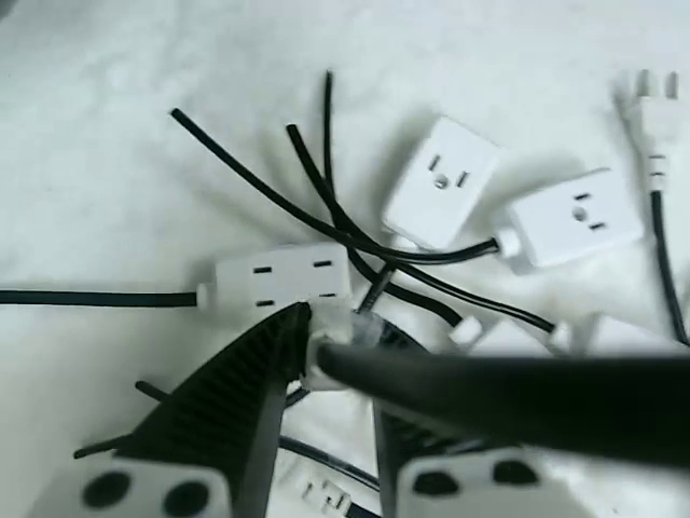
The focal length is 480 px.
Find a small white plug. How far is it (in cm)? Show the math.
Position in the image: (652, 116)
Edge pixels: (653, 77), (653, 190)
Size in pixels = 190 - 77 = 113 px
Actual size ≈ 5.0 cm
Distance = focal length × actual size / size in pixels = 480 × 5.0 / 113 = 21.2 cm
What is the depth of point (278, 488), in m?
0.17
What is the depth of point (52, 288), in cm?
18.7
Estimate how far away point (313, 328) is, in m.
0.12
